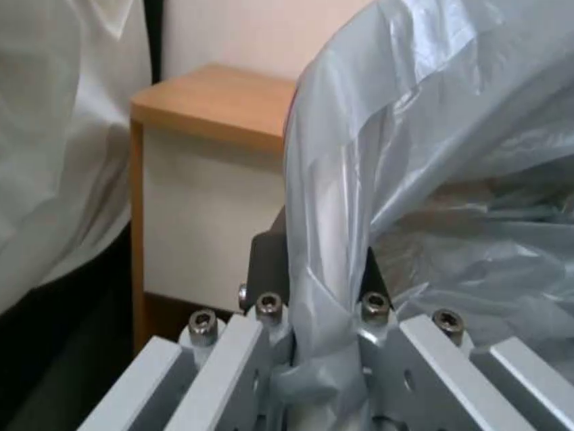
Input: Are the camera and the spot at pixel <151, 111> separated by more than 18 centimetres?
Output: yes
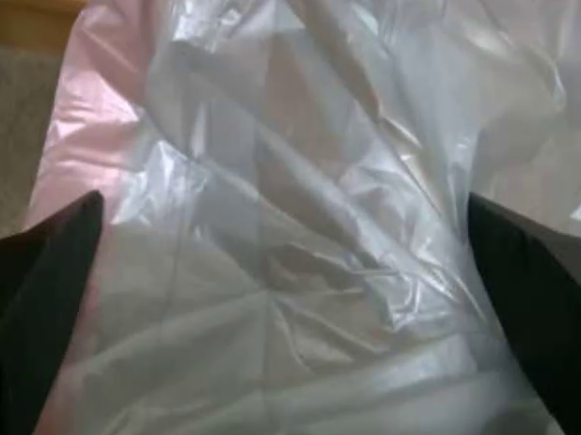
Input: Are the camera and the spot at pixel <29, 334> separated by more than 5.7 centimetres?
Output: yes
